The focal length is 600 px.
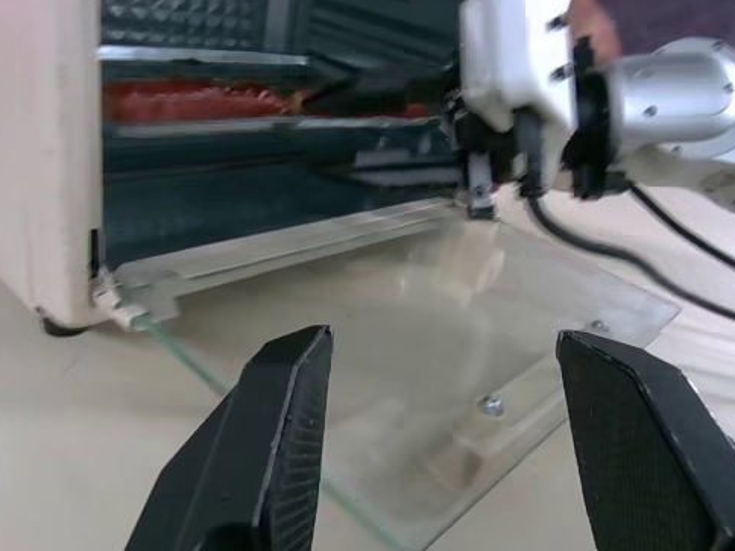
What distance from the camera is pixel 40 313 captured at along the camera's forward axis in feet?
0.830

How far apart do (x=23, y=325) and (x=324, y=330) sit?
22.7 cm

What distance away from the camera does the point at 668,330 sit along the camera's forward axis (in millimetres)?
368

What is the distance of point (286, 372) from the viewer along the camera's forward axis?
0.077 metres

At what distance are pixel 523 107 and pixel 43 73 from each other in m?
0.177

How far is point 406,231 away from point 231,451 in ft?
0.884

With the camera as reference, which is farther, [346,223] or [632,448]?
[346,223]

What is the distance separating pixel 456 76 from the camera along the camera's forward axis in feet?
0.950

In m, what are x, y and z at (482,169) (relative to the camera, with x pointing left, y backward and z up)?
(-0.057, -0.299, 0.053)

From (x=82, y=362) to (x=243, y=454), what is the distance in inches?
8.64

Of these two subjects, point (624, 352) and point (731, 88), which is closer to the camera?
point (624, 352)

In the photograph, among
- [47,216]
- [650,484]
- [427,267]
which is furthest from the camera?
[427,267]

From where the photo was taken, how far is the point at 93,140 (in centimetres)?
21.5

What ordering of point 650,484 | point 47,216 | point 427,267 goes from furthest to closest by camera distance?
point 427,267 → point 47,216 → point 650,484

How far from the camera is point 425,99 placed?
0.296m

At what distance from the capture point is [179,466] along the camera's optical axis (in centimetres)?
6.7

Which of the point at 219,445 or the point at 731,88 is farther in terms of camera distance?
the point at 731,88

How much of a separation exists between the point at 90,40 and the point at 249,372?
0.167 metres

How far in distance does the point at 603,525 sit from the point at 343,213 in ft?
0.811

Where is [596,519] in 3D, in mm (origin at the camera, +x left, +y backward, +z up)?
(-32, -80, -34)

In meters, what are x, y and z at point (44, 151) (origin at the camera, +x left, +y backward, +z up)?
(0.111, -0.214, 0.043)

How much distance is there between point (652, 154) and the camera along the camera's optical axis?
0.288m

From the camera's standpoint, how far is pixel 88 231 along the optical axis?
226mm
